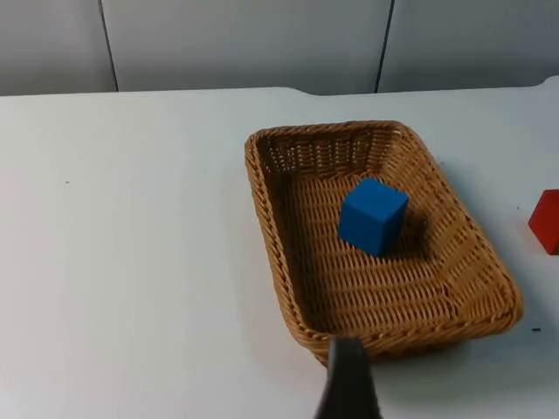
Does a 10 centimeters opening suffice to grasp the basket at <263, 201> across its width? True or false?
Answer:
false
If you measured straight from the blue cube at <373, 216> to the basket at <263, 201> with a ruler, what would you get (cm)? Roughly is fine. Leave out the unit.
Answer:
11
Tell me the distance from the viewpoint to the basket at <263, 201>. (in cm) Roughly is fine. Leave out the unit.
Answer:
52
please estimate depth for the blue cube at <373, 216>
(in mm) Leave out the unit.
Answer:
510
